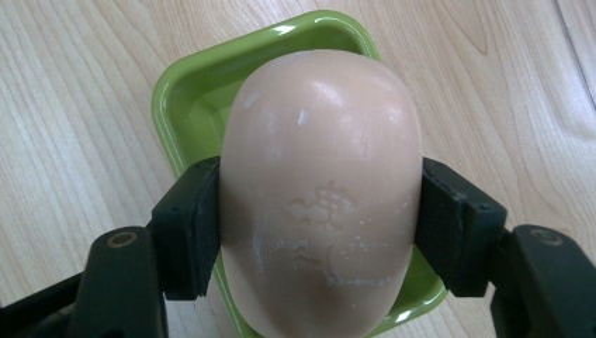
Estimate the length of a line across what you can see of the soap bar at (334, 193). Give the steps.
Actual size ≈ 5.6 cm
Edge pixels: (219, 193), (419, 193)
Size in the image = 419 − 219 = 200 px
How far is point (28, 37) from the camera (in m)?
0.151
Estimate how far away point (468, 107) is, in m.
0.161
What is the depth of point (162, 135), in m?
0.116
